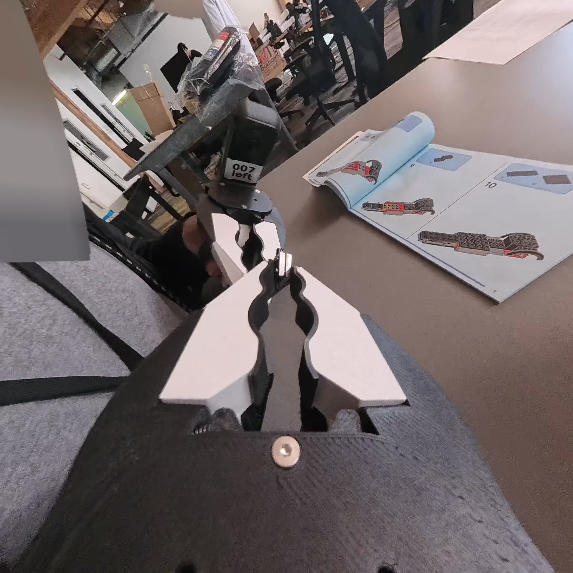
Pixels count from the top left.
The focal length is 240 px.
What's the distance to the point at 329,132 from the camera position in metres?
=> 0.491 m.
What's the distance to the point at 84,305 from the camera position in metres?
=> 0.222 m.
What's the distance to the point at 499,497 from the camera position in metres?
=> 0.048 m.
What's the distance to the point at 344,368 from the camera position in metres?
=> 0.073 m.
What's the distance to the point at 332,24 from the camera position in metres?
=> 2.262 m.
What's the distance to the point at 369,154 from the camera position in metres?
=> 0.294 m.
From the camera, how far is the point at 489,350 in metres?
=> 0.156 m.
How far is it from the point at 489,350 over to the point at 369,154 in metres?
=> 0.247 m.
